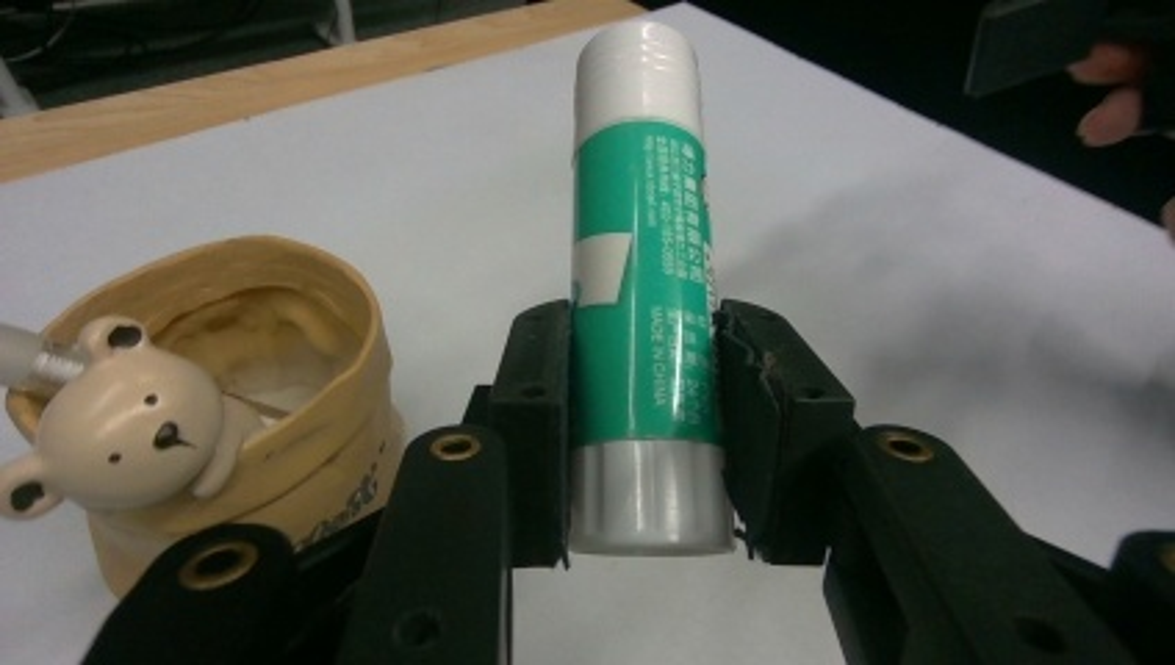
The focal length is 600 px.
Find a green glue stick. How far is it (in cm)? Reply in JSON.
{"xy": [649, 505], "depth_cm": 7.6}
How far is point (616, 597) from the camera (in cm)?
18.9
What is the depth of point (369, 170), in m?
0.319
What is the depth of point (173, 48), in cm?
157.2
